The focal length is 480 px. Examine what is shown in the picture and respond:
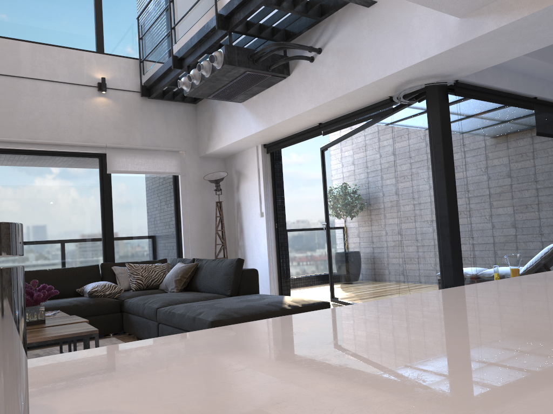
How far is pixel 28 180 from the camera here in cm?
550

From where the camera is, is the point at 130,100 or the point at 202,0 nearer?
the point at 202,0

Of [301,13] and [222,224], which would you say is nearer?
[301,13]

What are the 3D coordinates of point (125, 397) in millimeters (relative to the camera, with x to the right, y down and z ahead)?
(-115, 139, 364)

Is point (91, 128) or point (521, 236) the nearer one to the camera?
point (521, 236)

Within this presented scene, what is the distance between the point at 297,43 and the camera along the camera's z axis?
13.9 ft

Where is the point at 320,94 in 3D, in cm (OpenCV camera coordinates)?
(41, -111, 441)

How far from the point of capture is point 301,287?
339 inches

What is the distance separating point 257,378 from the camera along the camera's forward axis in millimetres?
393

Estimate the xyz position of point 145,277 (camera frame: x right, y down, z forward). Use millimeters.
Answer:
(-1416, 688, 5176)

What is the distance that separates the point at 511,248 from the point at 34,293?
3.99 meters

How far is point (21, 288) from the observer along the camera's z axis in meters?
0.26

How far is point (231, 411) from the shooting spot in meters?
0.32

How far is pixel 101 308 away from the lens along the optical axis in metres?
4.57

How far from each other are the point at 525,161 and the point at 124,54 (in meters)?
4.93

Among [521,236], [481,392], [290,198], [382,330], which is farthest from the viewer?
[290,198]

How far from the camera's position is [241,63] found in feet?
14.7

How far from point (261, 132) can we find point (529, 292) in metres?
4.73

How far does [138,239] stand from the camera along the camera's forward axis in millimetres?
6148

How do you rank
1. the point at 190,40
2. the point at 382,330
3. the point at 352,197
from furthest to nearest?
the point at 352,197, the point at 190,40, the point at 382,330

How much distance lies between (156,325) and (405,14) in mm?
3096

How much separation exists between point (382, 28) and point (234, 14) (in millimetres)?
1387

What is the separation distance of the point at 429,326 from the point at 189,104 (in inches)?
253
